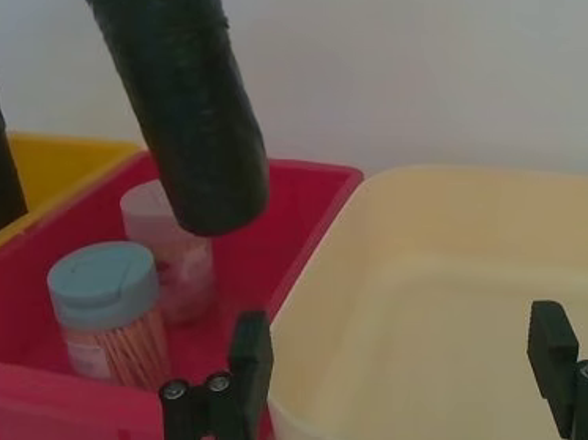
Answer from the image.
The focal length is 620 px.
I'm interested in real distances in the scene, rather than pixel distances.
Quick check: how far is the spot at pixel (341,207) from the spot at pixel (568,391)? About 24.9 centimeters.
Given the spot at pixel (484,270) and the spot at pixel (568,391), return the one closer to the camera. The spot at pixel (568,391).
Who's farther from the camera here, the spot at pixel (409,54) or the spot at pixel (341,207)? The spot at pixel (409,54).
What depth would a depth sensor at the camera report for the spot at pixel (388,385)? About 35.1 centimeters.
